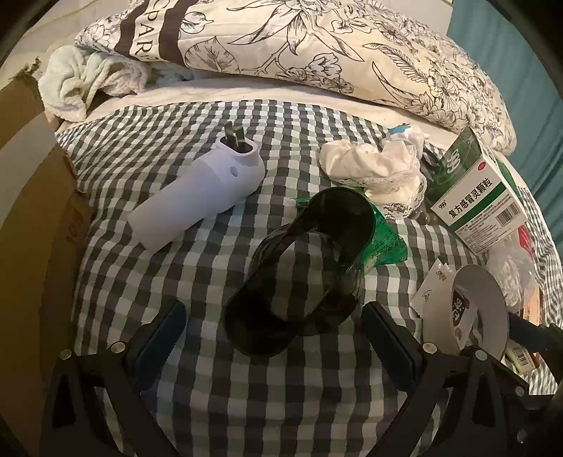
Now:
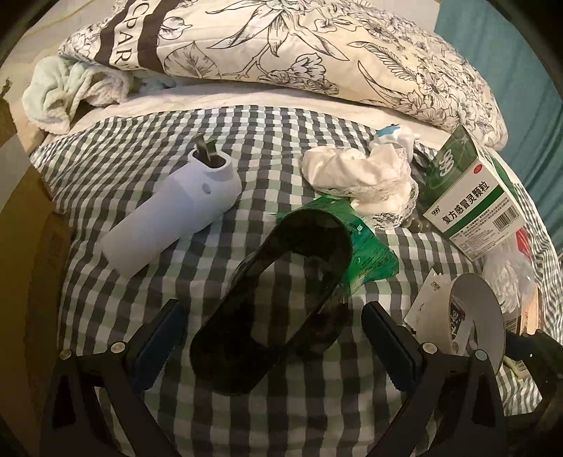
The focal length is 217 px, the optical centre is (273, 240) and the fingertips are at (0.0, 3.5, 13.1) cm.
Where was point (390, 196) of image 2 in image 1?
[400, 187]
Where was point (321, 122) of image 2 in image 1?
[336, 119]
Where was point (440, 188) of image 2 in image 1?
[447, 183]
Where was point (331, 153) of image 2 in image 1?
[346, 147]
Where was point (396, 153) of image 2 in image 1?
[406, 149]
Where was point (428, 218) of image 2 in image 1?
[435, 212]
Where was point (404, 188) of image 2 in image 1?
[413, 181]
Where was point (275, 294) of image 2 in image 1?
[296, 270]
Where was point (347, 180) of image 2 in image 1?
[362, 171]
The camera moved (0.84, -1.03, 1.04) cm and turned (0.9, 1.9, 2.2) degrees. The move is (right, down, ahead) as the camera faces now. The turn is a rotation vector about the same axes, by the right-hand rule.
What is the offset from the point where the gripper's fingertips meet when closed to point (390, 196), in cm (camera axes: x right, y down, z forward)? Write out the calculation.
Same point in image 1: (400, 187)
Lens distortion: too large to triangulate
Depth by eye: about 13.6 cm
Right of the camera: about 8.2 cm
Down from the camera: about -3.2 cm
Offset = (right, down, depth) - fingertips = (8.2, -3.2, 13.6) - (0.0, 3.5, 13.1) = (8.2, -6.7, 0.5) cm
Between the fingers? no
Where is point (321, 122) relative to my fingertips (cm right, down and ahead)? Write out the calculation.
Same point in image 1: (336, 119)
Lens distortion: too large to triangulate
Depth by eye: about 23.2 cm
Right of the camera: about 5.8 cm
Down from the camera: about -14.4 cm
Offset = (right, down, depth) - fingertips = (5.8, -14.4, 23.2) - (0.0, 3.5, 13.1) = (5.8, -17.9, 10.1) cm
Between the fingers? no
